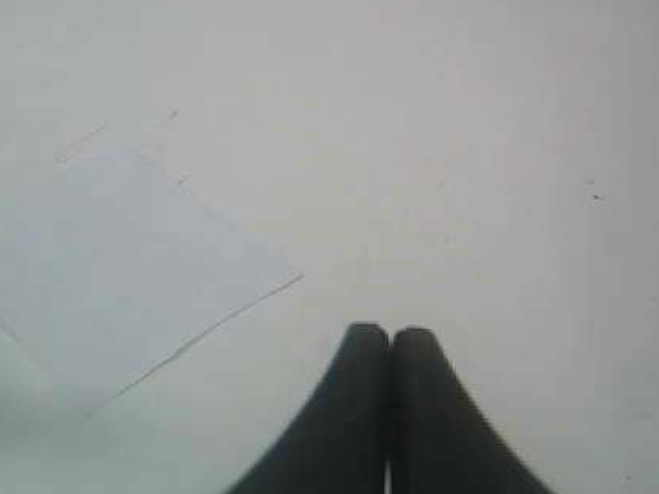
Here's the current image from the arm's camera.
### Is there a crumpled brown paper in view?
No.

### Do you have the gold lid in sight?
No.

